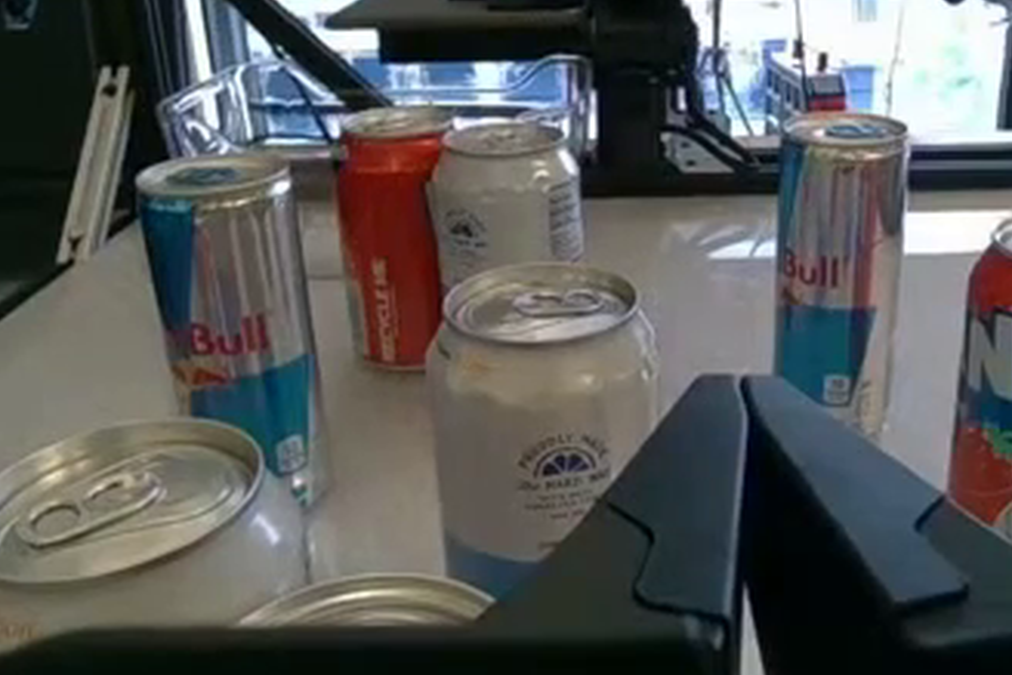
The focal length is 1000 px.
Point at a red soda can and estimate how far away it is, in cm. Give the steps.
Position in the image: (393, 137)
Edge pixels: (385, 364), (394, 109)
Apparent size = √((394 - 385)² + (364 - 109)²) = 255 px
Physical size ≈ 12.4 cm
Depth = focal length × physical size / apparent size = 1000 × 12.4 / 255 = 48.6 cm
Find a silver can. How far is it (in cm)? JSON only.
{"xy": [137, 525], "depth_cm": 18.7}
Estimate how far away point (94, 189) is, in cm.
68.0
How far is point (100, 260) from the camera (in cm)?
62.9
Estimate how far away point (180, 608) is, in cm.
17.9
